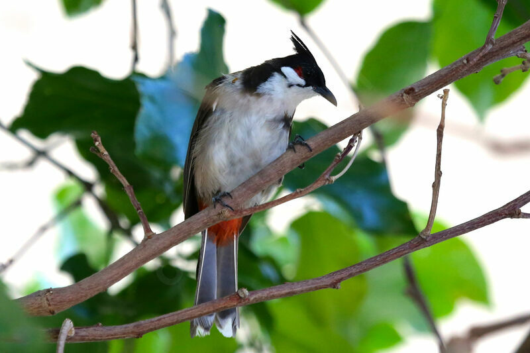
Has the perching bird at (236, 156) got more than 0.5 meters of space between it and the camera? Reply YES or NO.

YES

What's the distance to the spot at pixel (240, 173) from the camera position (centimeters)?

~67.0 centimeters

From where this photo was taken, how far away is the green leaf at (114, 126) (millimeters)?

~635 millimeters

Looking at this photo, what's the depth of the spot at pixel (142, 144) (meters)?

~0.570 meters

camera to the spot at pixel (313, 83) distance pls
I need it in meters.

~0.679 meters

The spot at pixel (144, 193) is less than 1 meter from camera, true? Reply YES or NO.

YES

